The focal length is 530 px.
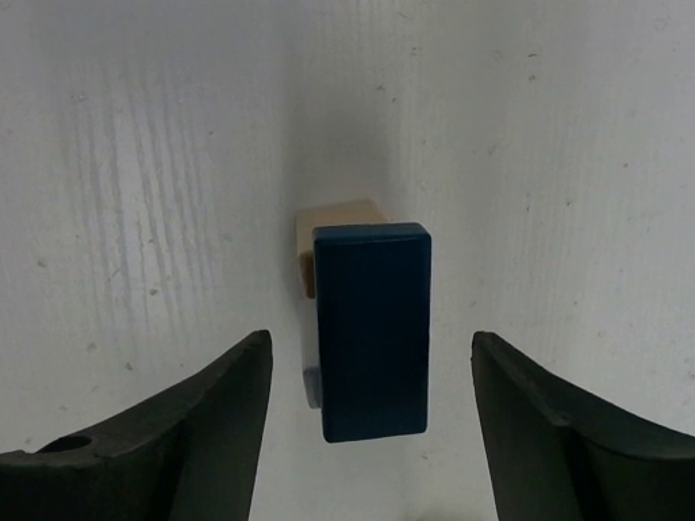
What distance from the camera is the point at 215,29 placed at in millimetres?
178

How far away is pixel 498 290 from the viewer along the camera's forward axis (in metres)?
0.217

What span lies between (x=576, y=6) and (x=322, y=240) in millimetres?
134

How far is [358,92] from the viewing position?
18.8cm

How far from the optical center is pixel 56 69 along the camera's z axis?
0.582 ft

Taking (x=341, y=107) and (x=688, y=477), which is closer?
(x=688, y=477)

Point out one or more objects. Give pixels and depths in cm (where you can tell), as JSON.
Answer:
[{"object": "tan block", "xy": [338, 218]}, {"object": "dark blue block", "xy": [372, 329], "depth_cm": 13.9}]

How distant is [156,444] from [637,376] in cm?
23.1

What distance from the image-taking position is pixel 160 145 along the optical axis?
0.187m

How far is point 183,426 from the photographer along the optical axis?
0.267ft

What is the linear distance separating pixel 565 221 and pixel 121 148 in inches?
6.65

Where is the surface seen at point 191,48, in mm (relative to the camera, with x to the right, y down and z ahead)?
(-51, -70, 179)

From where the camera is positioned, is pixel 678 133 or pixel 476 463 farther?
pixel 476 463

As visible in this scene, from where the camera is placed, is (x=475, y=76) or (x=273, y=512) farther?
(x=273, y=512)

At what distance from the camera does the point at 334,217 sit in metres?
0.192

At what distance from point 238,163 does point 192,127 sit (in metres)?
0.019

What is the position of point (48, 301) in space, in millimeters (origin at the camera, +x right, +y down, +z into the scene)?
(-109, 15, 200)

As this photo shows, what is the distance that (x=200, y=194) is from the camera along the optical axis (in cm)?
19.4
